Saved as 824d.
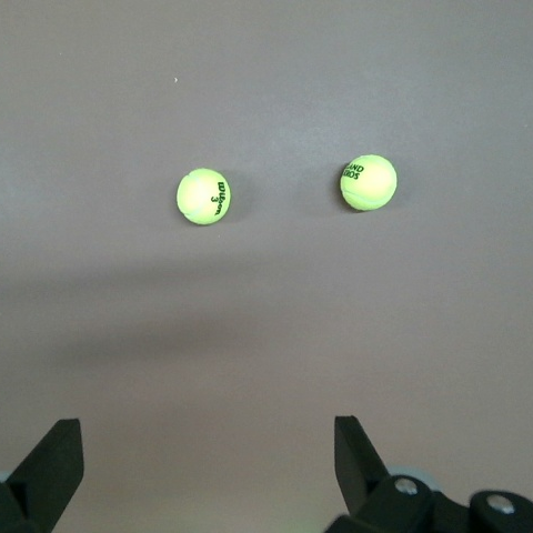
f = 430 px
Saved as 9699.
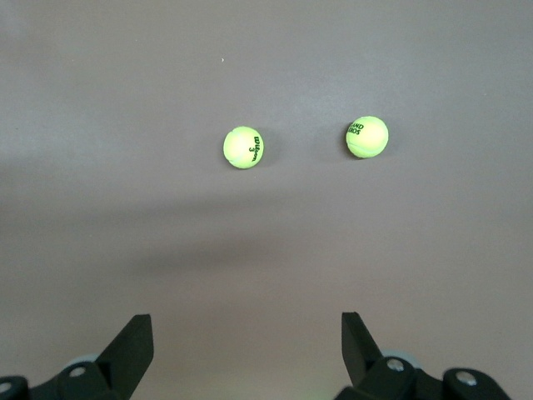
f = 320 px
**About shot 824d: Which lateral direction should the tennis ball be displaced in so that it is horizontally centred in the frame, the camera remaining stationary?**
left

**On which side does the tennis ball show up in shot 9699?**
right

